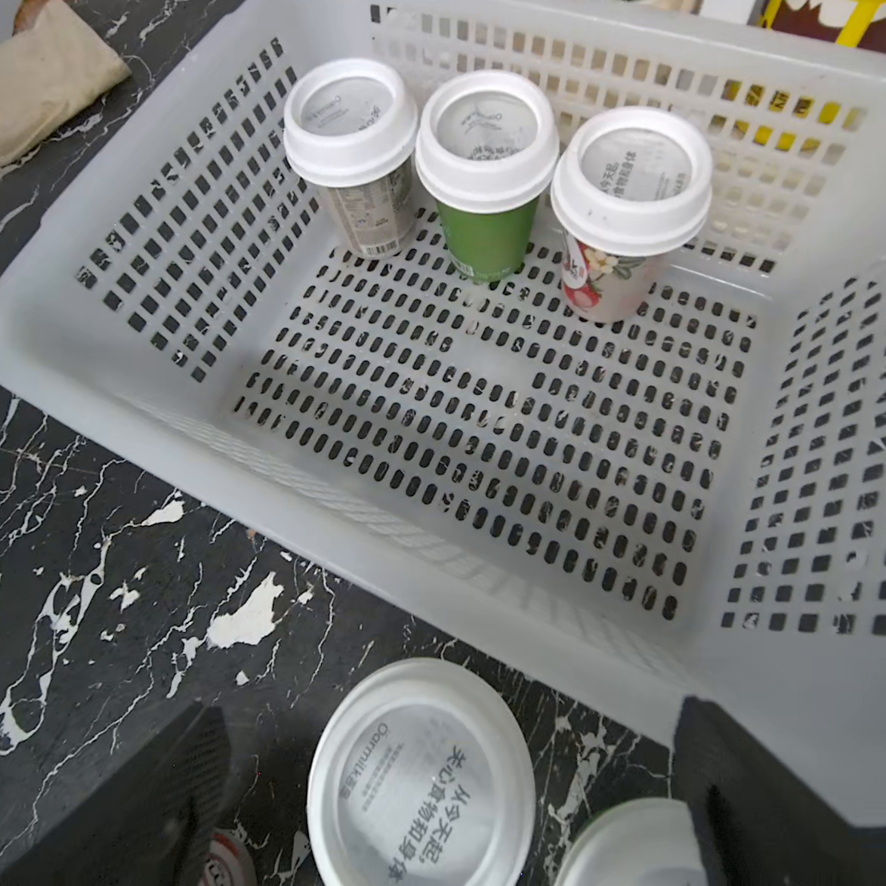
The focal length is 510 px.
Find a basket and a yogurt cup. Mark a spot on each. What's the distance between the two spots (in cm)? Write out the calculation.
Basket: at (704, 497), depth ≈ 24.9 cm
Yogurt cup: at (634, 173), depth ≈ 23.1 cm
Gap across the image ≈ 14.5 cm
Depth gap = 24.9 - 23.1 = 1.8 cm
Straight-line distance = √(gap across the image² + depth gap²) = √(14.5² + 1.8²) = 14.6 cm
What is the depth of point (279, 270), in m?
0.308
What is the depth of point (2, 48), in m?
0.445
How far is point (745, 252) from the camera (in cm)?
27.6
